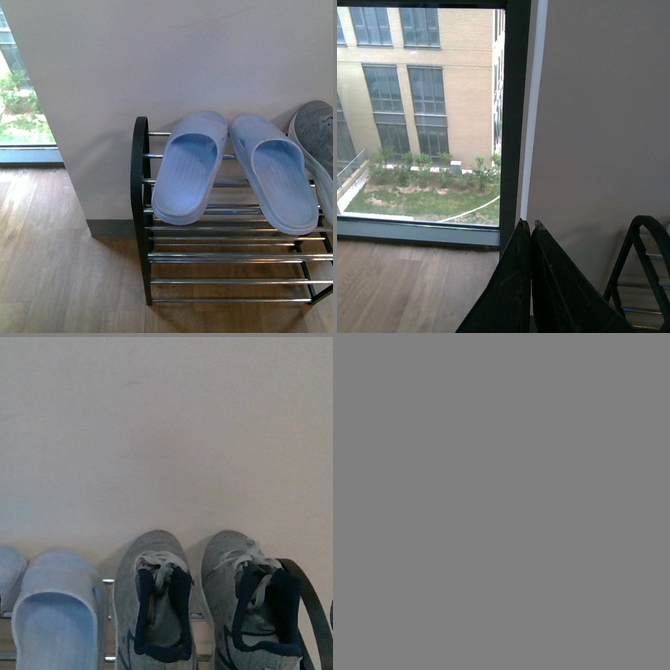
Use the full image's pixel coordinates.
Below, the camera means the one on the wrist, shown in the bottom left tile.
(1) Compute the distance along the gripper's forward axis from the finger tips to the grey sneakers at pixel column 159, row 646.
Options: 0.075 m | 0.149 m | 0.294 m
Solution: 0.149 m
